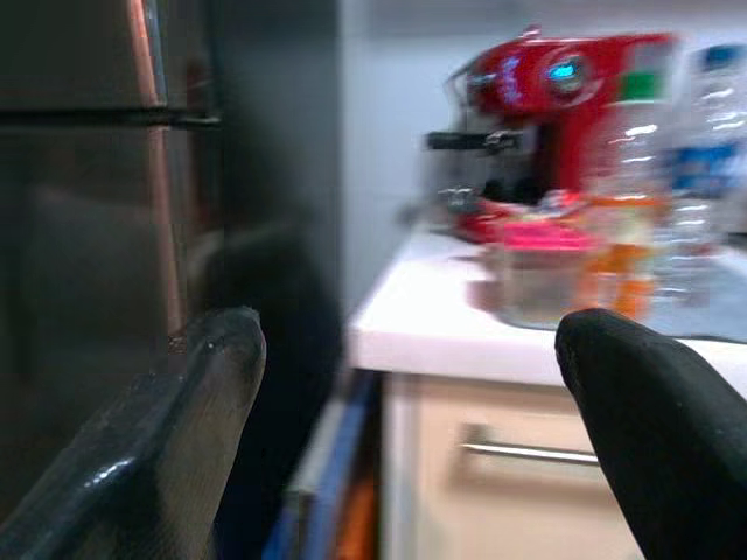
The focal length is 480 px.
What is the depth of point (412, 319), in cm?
40.2
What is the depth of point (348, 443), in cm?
39.5
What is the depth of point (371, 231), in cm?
92.3
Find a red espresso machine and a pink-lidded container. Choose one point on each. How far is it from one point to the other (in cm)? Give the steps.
Red espresso machine: pixel (553, 86), depth ≈ 57.4 cm
Pink-lidded container: pixel (545, 253), depth ≈ 35.6 cm
Gap in the image plane ≈ 23.2 cm
Depth gap = 57.4 - 35.6 = 21.8 cm
Straight-line distance = √(gap in the image plane² + depth gap²) = √(23.2² + 21.8²) = 31.8 cm
